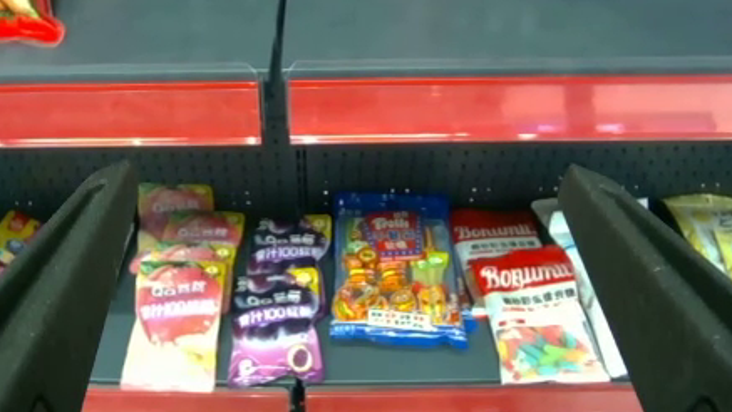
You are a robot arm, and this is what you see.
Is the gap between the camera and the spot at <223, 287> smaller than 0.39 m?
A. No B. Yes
A
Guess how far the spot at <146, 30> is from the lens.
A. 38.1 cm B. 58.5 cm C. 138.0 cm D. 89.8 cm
A
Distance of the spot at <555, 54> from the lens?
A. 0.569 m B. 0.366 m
B
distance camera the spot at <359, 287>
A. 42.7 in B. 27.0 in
B
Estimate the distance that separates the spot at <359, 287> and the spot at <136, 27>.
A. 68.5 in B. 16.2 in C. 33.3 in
B
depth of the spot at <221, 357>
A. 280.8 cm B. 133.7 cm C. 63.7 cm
C
